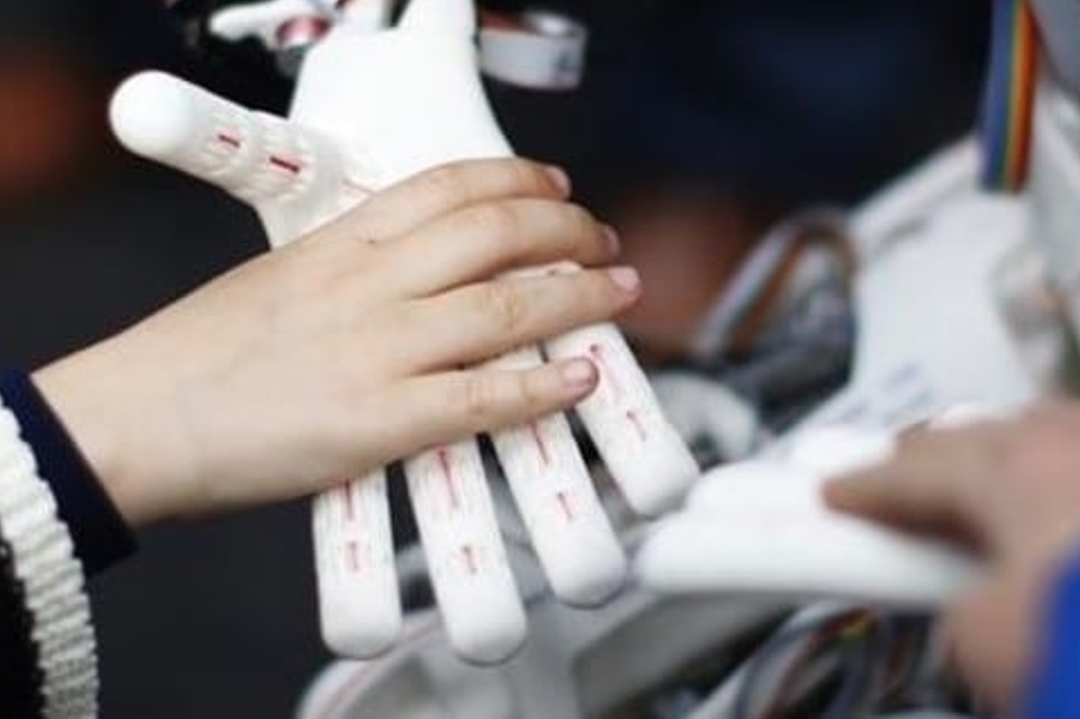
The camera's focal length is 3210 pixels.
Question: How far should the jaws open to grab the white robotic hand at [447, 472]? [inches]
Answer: approx. 3.5 inches

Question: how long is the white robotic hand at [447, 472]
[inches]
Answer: approx. 6.0 inches

